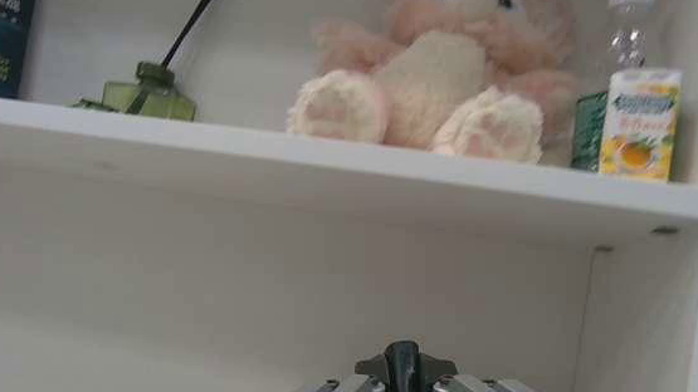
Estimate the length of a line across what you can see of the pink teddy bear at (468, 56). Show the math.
True size ~ 21.8 cm
Edge pixels: (316, 35), (553, 68)
Size in the image = sqrt((553 - 316)**2 + (68 - 35)**2) = 239 px
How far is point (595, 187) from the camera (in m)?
0.271
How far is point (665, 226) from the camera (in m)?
0.296
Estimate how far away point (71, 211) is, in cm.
56.8
